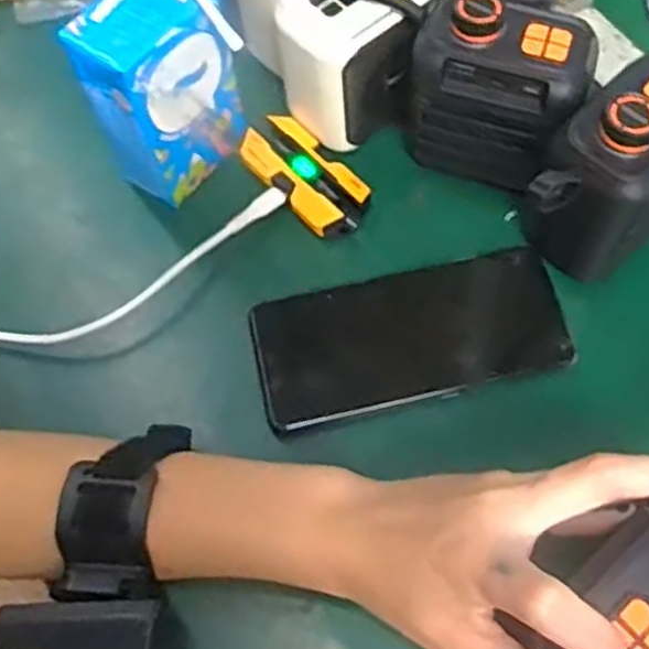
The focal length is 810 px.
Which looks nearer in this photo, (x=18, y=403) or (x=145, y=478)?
(x=145, y=478)

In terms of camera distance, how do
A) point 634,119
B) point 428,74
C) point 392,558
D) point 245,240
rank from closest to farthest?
point 392,558 < point 634,119 < point 428,74 < point 245,240

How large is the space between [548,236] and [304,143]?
0.479 ft

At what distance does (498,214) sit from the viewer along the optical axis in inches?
17.63

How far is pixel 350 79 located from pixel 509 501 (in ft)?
0.761

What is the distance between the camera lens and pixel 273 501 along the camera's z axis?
1.113ft

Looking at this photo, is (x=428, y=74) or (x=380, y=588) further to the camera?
(x=428, y=74)

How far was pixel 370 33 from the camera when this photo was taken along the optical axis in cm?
39.7

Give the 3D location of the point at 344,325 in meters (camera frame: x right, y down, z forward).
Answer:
(0.011, 0.000, 0.410)

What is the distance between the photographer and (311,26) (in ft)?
1.299

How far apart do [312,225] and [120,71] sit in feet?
0.403

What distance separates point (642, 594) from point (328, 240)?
24.6cm

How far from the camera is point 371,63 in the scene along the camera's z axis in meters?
0.413

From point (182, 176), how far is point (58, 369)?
0.119 metres

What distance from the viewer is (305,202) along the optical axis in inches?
17.22

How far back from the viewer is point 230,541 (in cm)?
33.9

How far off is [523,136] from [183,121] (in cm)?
17.4

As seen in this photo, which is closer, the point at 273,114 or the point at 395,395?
the point at 395,395

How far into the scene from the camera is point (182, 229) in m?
0.473

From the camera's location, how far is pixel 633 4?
1.696 ft

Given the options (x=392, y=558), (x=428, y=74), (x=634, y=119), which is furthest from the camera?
(x=428, y=74)

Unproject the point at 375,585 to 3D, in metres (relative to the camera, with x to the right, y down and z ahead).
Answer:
(0.020, 0.101, 0.313)

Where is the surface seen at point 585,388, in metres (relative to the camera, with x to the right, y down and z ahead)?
(0.128, 0.031, 0.382)
